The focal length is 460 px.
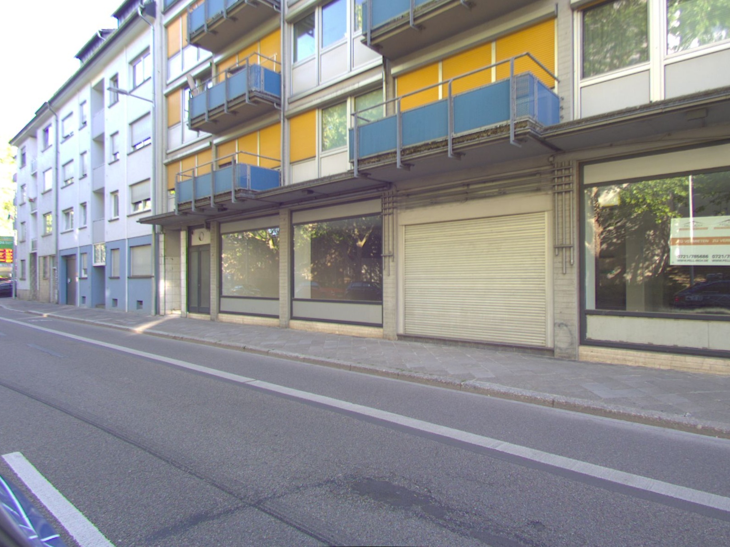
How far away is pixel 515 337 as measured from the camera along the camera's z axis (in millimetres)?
8593

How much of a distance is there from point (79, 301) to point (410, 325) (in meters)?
23.7

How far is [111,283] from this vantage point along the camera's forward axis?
2277 centimetres

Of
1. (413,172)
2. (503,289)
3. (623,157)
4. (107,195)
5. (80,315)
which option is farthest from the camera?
(107,195)

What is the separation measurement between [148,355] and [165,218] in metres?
8.09

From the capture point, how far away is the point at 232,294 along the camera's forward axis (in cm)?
1628

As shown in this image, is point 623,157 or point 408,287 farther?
point 408,287

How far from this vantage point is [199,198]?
13.8m

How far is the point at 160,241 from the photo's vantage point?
18.7 metres

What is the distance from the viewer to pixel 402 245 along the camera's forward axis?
1041 cm

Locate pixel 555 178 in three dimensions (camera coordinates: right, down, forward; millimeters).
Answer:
(3368, -1637, 7945)

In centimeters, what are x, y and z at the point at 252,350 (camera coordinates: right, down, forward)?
(-251, 166, 1019)

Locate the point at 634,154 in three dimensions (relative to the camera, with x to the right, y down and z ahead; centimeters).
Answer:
(432, -184, 718)

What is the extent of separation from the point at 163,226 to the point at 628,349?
56.2 feet

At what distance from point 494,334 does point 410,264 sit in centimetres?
246

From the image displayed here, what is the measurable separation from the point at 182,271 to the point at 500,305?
13.0 m

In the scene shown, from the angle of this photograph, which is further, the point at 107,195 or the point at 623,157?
the point at 107,195

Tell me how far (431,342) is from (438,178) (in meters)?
3.39

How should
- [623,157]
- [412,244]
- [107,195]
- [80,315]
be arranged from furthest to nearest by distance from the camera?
[107,195] → [80,315] → [412,244] → [623,157]

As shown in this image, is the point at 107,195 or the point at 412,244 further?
the point at 107,195

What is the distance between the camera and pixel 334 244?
20.0 metres

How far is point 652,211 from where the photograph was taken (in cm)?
1155

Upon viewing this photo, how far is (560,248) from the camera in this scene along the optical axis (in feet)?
25.9
